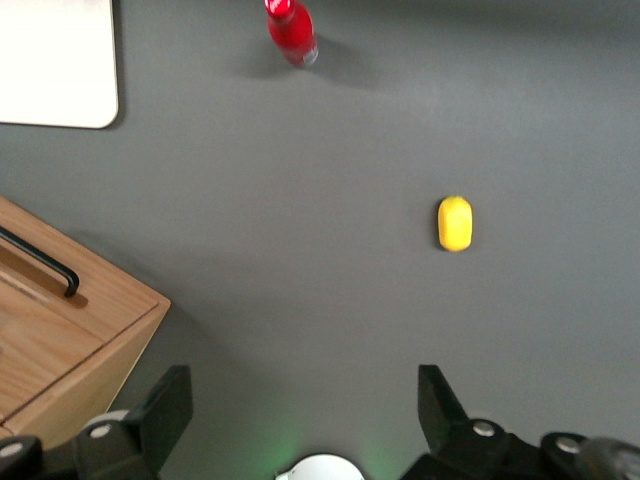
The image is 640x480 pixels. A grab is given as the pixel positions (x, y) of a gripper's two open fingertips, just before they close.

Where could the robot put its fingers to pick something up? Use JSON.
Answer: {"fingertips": [[440, 249], [464, 194]]}

